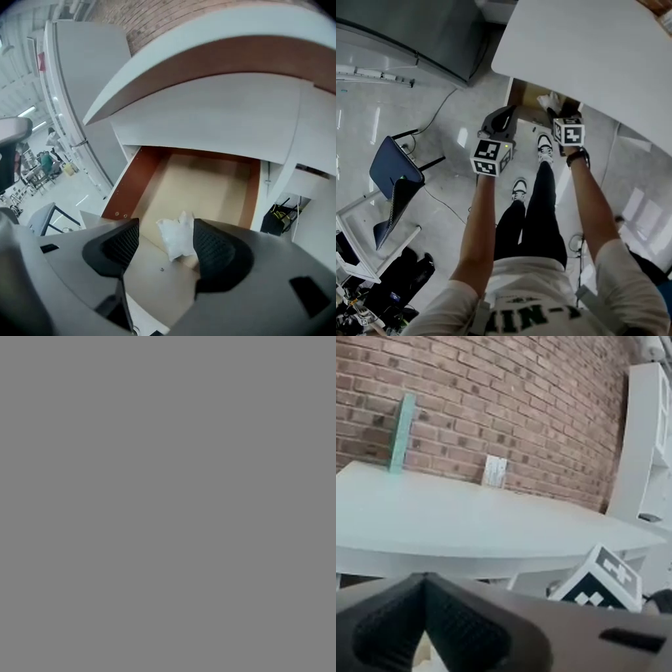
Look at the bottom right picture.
Query: Quick one: depth of the red-brick wall at [461, 341]?
1) 310 millimeters
2) 657 millimeters
Result: 2
Query: Could you estimate how far the spot at pixel [584, 383] is from the camera?
1) 167 millimeters
2) 1191 millimeters
3) 322 millimeters
4) 619 millimeters
Result: 2
Query: Checking: how far is the spot at pixel [393, 501] from my camera right now?
1) 154 millimeters
2) 270 millimeters
3) 474 millimeters
Result: 2
Query: The spot at pixel [343, 430] — depth?
1) 488 millimeters
2) 309 millimeters
Result: 1
Query: What's the length of the vector from the red-brick wall at [461, 341] to the spot at pixel [584, 383]?
1) 867 millimeters
2) 224 millimeters
3) 441 millimeters
4) 114 millimeters
Result: 1
Query: Could you estimate how far the spot at pixel [403, 404] is from the camera?
1) 308 millimeters
2) 468 millimeters
Result: 2
Query: Say which is more distant from the camera: the spot at pixel [553, 524] or the spot at pixel [564, 347].
1) the spot at pixel [564, 347]
2) the spot at pixel [553, 524]
Result: 1
Query: Say how far the spot at pixel [365, 404] is from the spot at pixel [403, 404].
1) 372 millimeters
2) 201 millimeters
Result: 2
